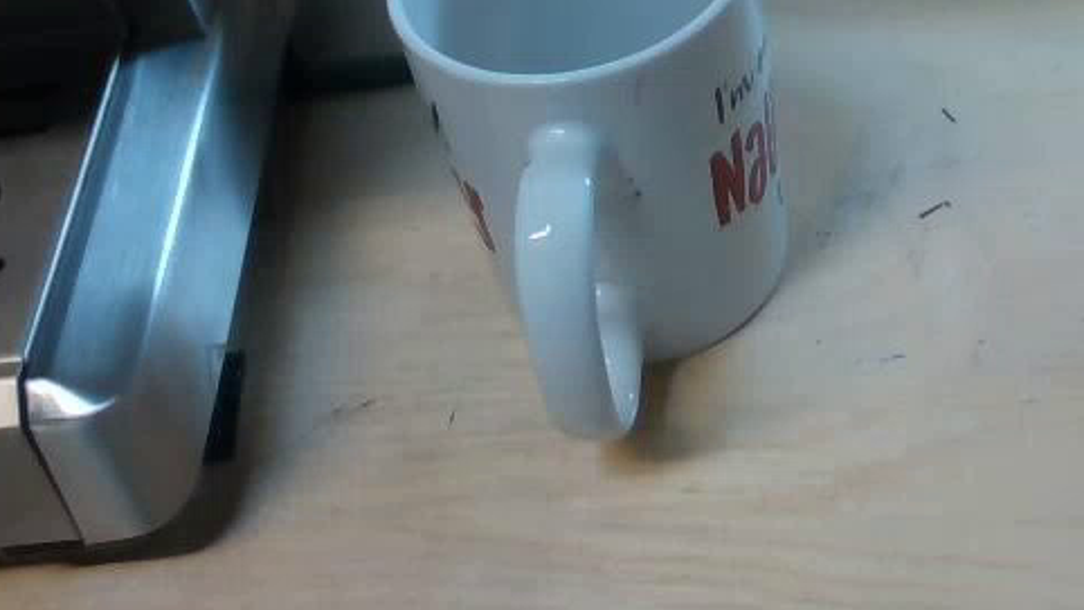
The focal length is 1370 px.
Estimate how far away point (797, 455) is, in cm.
33.5
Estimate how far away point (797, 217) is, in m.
0.379
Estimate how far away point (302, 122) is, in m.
0.428
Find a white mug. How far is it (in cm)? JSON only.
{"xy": [601, 122], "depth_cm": 28.7}
